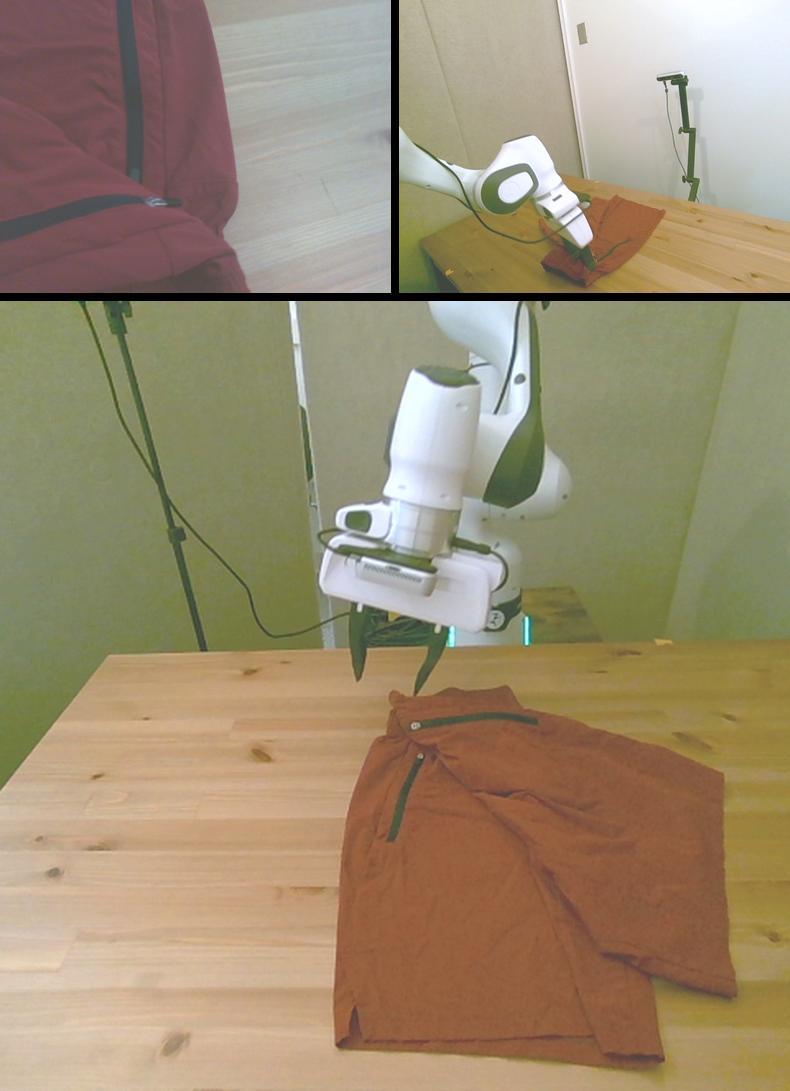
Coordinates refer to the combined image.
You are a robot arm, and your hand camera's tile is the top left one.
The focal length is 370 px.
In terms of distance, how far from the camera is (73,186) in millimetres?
189

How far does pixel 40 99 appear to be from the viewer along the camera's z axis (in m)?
0.206

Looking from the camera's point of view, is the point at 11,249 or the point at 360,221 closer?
the point at 11,249

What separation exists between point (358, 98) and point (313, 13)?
71 millimetres

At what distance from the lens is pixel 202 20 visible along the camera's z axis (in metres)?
0.239

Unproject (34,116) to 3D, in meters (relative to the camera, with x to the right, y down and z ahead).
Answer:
(-0.085, -0.018, 0.200)

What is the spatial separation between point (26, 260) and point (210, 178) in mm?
99

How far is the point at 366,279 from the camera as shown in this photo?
227 mm

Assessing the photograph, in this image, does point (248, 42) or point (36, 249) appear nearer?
point (36, 249)

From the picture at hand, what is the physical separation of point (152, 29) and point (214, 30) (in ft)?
0.148

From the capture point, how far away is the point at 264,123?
241 mm

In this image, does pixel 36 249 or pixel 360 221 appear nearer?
pixel 36 249

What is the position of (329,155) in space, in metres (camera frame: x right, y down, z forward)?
(0.089, 0.003, 0.244)

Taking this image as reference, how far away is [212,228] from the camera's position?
20.7 centimetres

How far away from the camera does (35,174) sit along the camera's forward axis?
0.615 ft

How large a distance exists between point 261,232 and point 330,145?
0.077m

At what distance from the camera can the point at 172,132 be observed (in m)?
0.216
